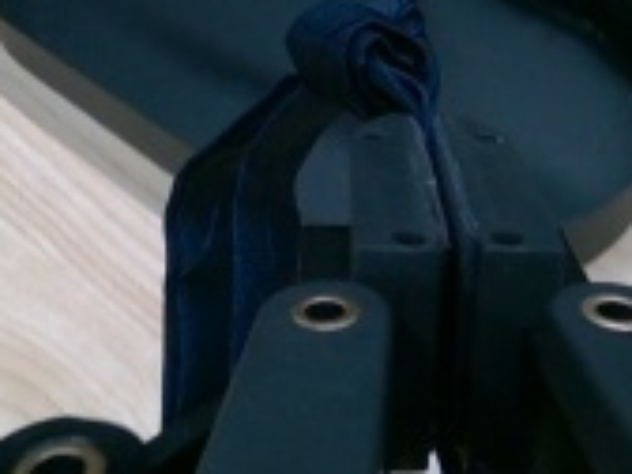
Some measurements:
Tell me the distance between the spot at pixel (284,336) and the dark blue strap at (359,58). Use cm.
7.3cm.

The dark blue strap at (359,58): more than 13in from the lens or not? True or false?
False.

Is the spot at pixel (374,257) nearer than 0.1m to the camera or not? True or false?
True.

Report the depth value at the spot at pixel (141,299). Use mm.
256mm.

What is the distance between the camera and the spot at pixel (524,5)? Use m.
0.314m.

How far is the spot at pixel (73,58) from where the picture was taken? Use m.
0.324m.

